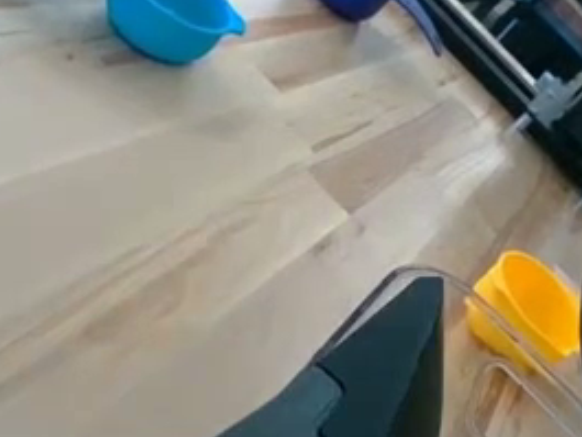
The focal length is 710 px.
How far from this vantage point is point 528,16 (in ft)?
5.60

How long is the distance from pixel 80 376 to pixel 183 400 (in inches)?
1.47

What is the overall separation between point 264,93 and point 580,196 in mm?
392

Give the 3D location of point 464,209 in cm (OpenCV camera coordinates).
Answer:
(12.8, -0.6, 51.5)

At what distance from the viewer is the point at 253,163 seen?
40.1 cm

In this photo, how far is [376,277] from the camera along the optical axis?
0.40 meters

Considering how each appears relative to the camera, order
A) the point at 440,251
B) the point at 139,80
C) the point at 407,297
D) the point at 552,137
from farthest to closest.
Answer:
the point at 552,137
the point at 440,251
the point at 139,80
the point at 407,297

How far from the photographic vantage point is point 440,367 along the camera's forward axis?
0.09 metres

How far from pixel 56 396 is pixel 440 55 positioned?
0.51 metres

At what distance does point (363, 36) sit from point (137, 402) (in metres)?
0.43

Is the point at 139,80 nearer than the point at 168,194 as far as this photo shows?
No

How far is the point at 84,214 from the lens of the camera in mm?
313

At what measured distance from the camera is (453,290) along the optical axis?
1.416ft

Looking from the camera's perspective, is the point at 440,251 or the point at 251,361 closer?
the point at 251,361

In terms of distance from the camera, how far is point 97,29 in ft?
1.31

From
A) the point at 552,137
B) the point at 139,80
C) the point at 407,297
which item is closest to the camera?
the point at 407,297

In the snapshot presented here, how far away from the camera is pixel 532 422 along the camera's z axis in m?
0.39

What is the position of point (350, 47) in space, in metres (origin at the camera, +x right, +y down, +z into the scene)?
(0.050, -0.141, 0.586)

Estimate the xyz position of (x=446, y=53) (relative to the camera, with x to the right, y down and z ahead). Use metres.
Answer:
(0.163, -0.174, 0.730)

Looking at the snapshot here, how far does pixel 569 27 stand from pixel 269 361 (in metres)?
1.58

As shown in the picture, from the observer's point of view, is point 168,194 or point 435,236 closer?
point 168,194

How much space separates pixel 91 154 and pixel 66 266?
0.214 feet

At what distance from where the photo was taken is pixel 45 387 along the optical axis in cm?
25.6
